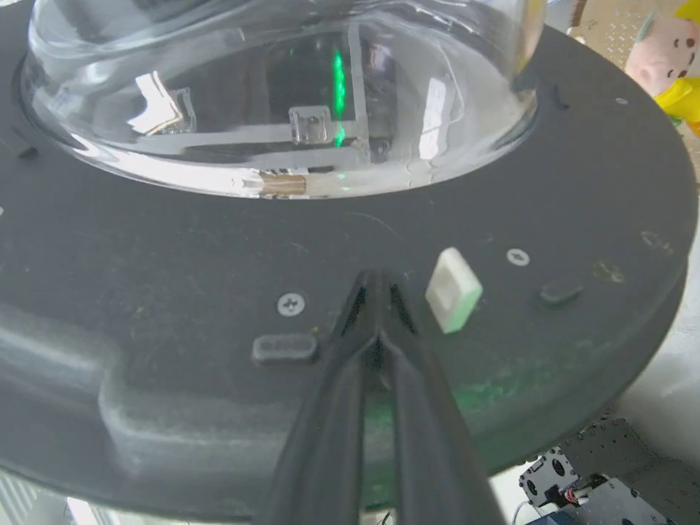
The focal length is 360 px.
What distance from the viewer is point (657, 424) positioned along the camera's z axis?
20.20 inches

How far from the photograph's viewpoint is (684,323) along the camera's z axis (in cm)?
45.2

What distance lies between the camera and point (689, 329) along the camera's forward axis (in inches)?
17.61

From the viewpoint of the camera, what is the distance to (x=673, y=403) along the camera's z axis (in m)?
0.484
